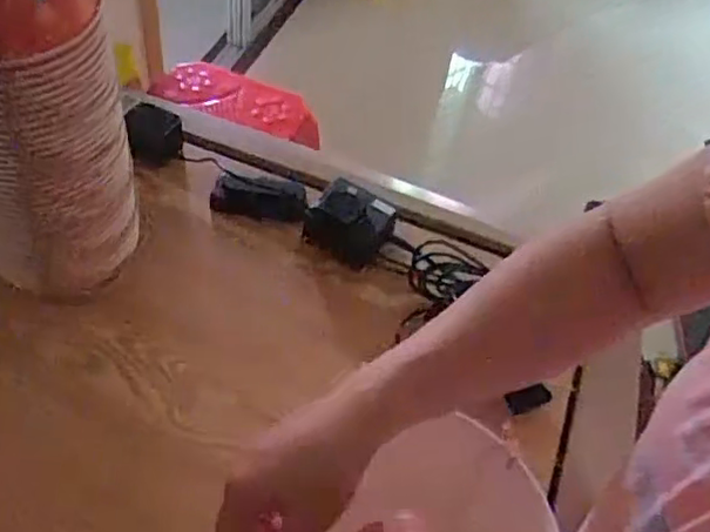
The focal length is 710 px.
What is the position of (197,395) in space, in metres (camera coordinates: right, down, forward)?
(-0.147, 0.116, 0.648)

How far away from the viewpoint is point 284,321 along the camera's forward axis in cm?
72.2

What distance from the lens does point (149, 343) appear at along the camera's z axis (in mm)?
673

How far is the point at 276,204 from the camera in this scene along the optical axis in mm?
793

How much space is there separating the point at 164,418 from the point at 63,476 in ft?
0.316

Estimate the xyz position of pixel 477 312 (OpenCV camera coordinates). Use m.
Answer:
(0.070, 0.027, 0.465)

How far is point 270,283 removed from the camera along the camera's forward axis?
0.736 metres

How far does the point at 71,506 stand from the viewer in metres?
0.585

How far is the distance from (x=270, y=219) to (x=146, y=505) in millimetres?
323

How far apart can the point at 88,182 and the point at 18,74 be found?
0.151 m

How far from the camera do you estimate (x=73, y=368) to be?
649 millimetres

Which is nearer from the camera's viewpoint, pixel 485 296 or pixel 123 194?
pixel 485 296

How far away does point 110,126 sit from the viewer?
60.6 centimetres

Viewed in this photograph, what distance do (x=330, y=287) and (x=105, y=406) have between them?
0.252 meters

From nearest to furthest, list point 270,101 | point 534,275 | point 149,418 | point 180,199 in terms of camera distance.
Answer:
point 534,275 < point 149,418 < point 180,199 < point 270,101

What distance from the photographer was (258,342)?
700 millimetres

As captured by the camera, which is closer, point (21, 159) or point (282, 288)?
point (21, 159)

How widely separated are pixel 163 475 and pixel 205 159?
14.33 inches

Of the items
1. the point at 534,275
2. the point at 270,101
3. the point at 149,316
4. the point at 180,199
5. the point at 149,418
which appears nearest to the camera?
the point at 534,275

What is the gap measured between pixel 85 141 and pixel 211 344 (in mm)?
232

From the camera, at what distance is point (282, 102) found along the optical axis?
3.912 ft

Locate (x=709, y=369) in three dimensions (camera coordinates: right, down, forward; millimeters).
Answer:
(153, 43, 358)

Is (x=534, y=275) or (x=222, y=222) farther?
(x=222, y=222)
